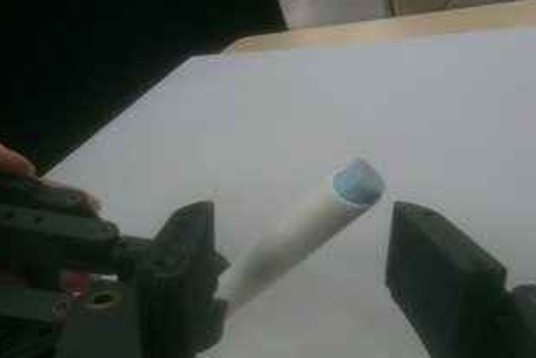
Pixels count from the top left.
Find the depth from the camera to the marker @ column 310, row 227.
0.10 metres.

